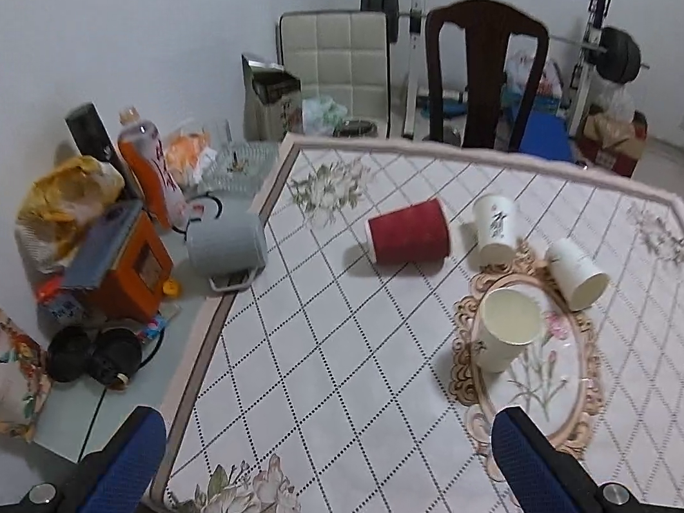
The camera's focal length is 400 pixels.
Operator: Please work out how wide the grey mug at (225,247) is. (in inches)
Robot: 4.3 in
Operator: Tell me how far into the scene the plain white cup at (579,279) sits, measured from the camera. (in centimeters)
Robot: 44.6 cm
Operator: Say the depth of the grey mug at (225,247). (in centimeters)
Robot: 52.0 cm
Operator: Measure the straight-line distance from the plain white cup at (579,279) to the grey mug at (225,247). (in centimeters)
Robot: 47.8 cm
